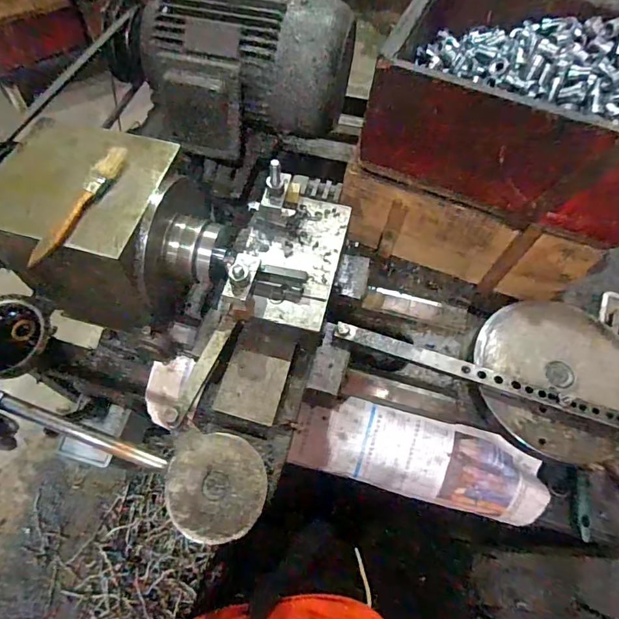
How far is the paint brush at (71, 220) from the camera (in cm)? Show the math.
Opposite edges: (125, 148), (27, 266)
True size across the line of sight ~ 14.7 cm
Size in the image = sqrt((125 - 27)**2 + (266 - 148)**2) = 153 px
Focal length ~ 440 px
Distance from the camera = focal length * true size / size in the image = 440 * 14.7 / 153 = 42.3 cm
